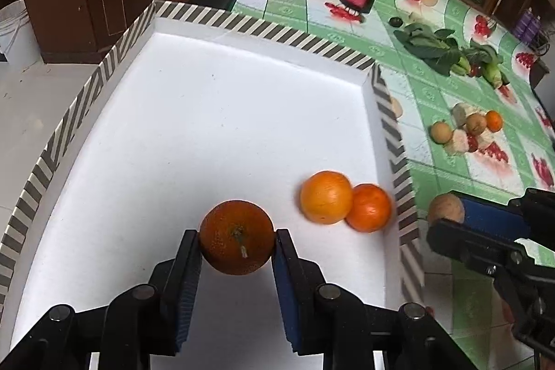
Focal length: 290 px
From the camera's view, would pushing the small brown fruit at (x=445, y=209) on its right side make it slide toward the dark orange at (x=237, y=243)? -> Yes.
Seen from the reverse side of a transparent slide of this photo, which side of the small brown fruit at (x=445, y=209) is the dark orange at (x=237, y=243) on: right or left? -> Right.
